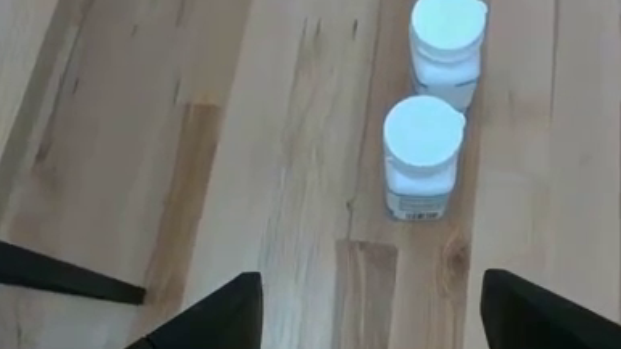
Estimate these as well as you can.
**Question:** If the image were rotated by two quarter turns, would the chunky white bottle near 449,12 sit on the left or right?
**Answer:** left

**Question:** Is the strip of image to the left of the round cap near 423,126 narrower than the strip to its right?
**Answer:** no

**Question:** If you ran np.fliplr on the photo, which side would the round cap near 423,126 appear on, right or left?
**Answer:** left

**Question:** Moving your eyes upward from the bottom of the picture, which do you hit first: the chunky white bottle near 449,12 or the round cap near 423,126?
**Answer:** the round cap

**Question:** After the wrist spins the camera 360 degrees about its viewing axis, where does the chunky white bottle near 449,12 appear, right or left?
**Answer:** right

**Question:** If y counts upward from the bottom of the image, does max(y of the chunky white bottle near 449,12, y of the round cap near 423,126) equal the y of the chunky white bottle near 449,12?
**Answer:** yes

